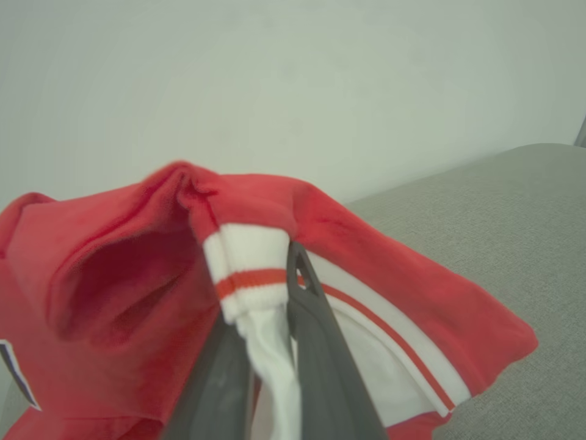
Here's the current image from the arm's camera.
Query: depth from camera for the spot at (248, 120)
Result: roughly 39 centimeters
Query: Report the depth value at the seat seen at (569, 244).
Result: roughly 29 centimeters
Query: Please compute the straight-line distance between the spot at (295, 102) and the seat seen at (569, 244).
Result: roughly 34 centimeters
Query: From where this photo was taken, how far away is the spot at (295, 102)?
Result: roughly 41 centimeters
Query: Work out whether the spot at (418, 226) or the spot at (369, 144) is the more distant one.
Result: the spot at (369, 144)
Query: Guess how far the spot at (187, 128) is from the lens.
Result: roughly 37 centimeters
